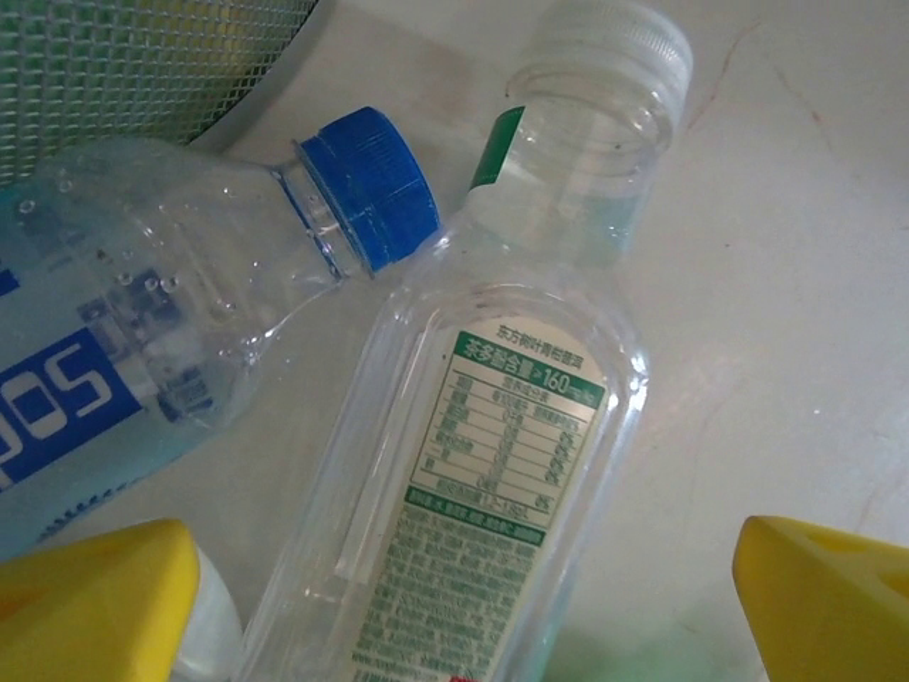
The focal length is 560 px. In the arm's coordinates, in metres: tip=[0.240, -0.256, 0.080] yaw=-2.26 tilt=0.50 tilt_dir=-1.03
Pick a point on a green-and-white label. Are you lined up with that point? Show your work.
Green-and-white label: at (513, 469)
Spot straight below the gripper: (460, 540)
Error right in the picture: about 0.010 m
Error up in the picture: about 0.012 m
Picture right, in the arm's axes = (cos(yaw), sin(yaw)) = (cos(-2.26), sin(-2.26)) = (-0.636, -0.772)
Picture up, in the arm's axes = (-sin(yaw), cos(yaw)) = (0.772, -0.636)
Move = error right * picture right + error up * picture up = 0.010 * (-0.636, -0.772) + 0.012 * (0.772, -0.636) = (0.003, -0.015) m
Target = tip + move = (0.240, -0.256) + (0.003, -0.015) = (0.243, -0.271) m
Length of the move = sqrt(0.003^2 + (-0.015)^2) = 0.015 m
Lined up (within 0.02 m)? 0.015 < 0.02, so yes
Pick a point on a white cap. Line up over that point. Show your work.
White cap: at (604, 43)
Spot straight below the gripper: (460, 540)
Error right in the picture: about 0.036 m
Error up in the picture: about 0.098 m
Picture right, in the arm's axes = (cos(yaw), sin(yaw)) = (cos(-2.26), sin(-2.26)) = (-0.636, -0.772)
Picture up, in the arm's axes = (-sin(yaw), cos(yaw)) = (0.772, -0.636)
Move = error right * picture right + error up * picture up = 0.036 * (-0.636, -0.772) + 0.098 * (0.772, -0.636) = (0.053, -0.090) m
Target = tip + move = (0.240, -0.256) + (0.053, -0.090) = (0.293, -0.346) m
Length of the move = sqrt(0.053^2 + (-0.090)^2) = 0.104 m
Lined up before moving (within 0.02 m)? 0.104 >= 0.02, so no
